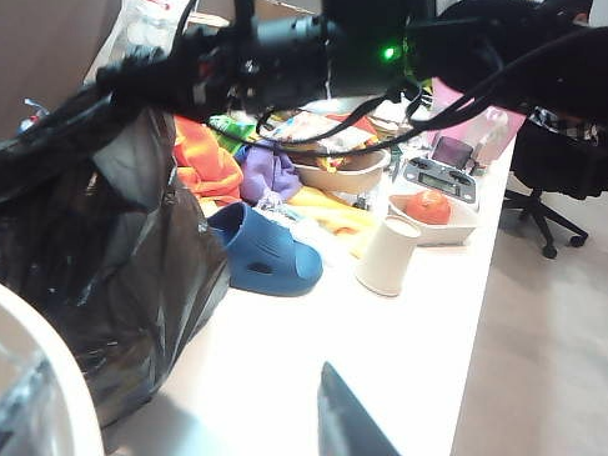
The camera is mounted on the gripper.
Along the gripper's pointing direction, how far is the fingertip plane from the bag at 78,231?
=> Close to 27.7 cm.
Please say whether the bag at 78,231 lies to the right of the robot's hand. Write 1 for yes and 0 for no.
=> 0
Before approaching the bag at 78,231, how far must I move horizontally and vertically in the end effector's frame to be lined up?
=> You'd move 11.2 cm to the left and 17.3 cm down.
